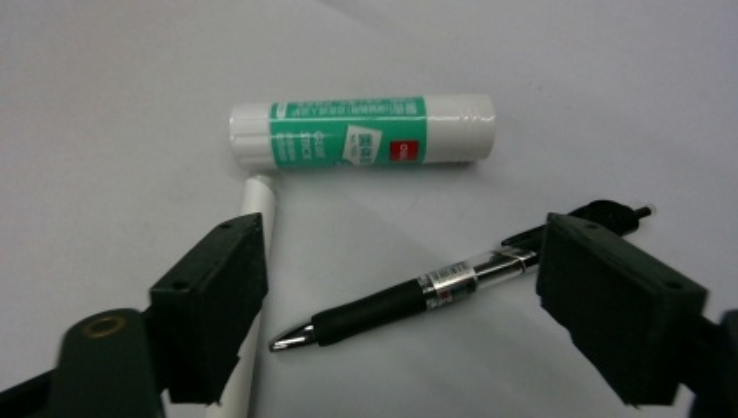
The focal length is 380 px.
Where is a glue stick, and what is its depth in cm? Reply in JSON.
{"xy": [423, 129], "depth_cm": 13.7}
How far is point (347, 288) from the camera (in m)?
0.14
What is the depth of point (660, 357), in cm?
6.3
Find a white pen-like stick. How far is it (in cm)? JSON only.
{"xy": [260, 199], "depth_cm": 14.0}
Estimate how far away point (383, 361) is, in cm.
12.9
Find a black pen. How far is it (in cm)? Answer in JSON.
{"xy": [449, 283], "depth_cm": 12.9}
